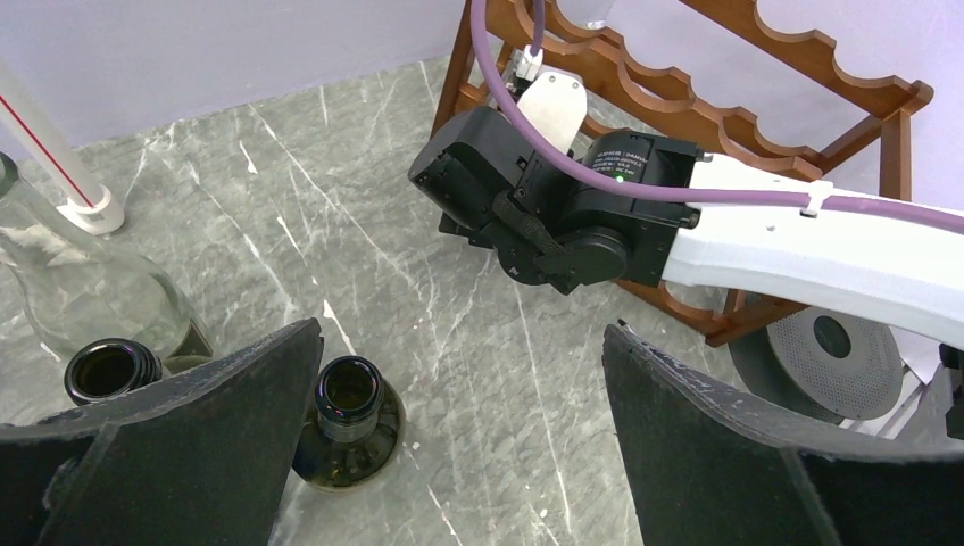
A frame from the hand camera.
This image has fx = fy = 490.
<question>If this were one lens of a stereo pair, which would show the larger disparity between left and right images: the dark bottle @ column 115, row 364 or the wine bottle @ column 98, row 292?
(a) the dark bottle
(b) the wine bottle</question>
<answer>a</answer>
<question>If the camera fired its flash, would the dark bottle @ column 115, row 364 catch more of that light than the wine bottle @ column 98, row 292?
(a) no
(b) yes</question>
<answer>b</answer>
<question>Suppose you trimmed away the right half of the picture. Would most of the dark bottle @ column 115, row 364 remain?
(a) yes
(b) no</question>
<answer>a</answer>
